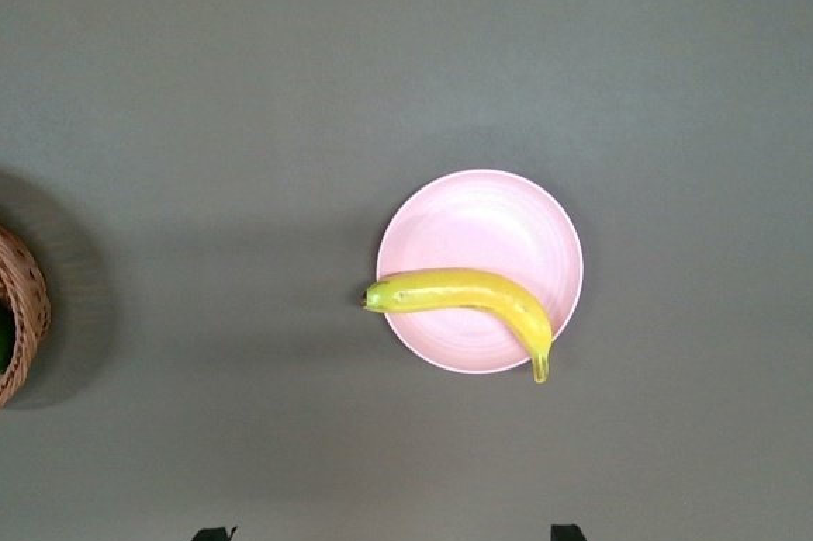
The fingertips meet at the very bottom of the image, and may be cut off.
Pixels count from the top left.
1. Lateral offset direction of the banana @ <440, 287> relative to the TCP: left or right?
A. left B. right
B
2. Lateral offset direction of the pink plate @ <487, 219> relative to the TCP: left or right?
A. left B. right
B
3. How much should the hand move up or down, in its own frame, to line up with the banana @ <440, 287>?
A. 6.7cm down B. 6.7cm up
B
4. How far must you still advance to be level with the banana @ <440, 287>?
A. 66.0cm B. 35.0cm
B
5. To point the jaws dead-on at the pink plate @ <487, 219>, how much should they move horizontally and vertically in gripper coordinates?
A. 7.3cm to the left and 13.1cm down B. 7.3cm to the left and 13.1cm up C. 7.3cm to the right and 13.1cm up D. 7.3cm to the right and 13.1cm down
C
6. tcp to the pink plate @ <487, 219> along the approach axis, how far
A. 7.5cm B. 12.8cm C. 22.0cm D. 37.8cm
D
